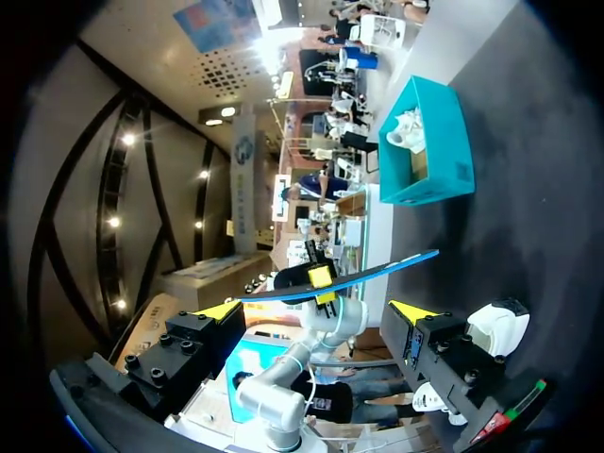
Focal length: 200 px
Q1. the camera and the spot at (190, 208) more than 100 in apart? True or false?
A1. True

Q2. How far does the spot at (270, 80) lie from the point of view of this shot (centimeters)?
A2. 466.7 cm

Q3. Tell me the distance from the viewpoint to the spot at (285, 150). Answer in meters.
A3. 6.494 m

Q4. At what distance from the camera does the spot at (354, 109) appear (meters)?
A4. 4.038 m

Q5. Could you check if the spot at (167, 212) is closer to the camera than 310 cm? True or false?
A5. False

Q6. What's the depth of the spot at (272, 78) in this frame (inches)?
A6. 181.4 in

